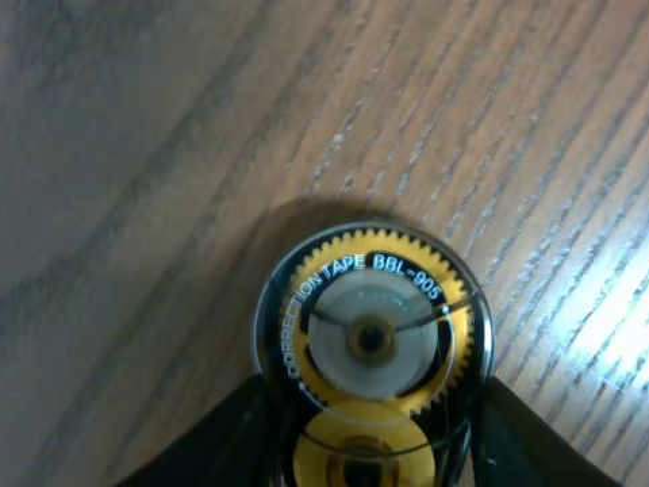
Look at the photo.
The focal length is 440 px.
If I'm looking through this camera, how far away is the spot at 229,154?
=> 102 millimetres
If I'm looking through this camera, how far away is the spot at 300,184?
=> 99 millimetres
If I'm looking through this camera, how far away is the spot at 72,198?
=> 110 millimetres
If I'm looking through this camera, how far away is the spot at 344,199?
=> 97 millimetres
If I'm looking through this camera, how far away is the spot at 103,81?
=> 106 millimetres
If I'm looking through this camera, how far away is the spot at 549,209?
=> 89 millimetres
